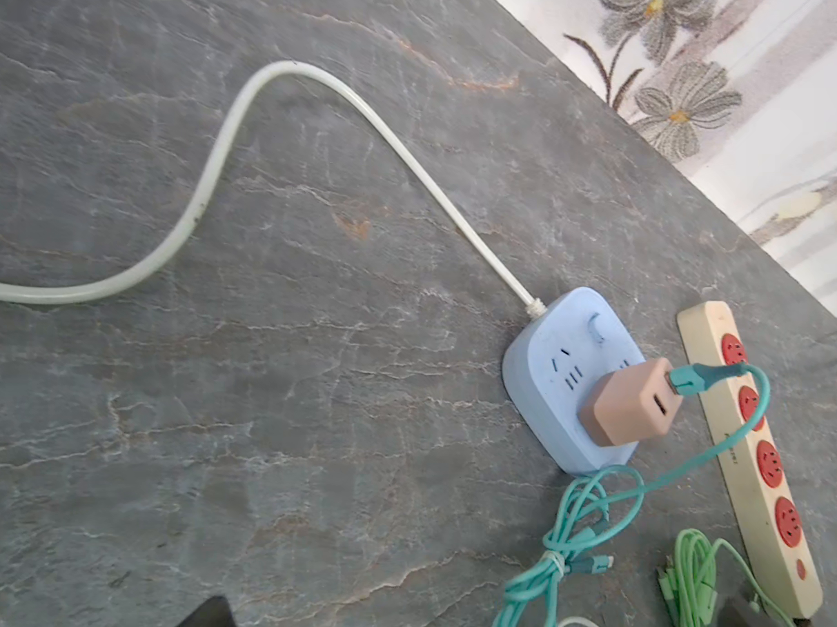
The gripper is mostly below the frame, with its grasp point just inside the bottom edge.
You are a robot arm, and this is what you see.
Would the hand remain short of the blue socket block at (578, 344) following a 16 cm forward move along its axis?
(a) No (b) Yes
b
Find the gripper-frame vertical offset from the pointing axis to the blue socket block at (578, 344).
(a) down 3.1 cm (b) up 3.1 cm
a
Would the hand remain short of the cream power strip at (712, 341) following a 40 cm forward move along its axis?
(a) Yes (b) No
b
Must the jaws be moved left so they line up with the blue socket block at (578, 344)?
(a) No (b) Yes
a
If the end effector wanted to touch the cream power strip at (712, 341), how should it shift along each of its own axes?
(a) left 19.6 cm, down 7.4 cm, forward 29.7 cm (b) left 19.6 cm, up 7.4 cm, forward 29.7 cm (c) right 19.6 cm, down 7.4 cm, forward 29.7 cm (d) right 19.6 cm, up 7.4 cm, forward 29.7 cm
c
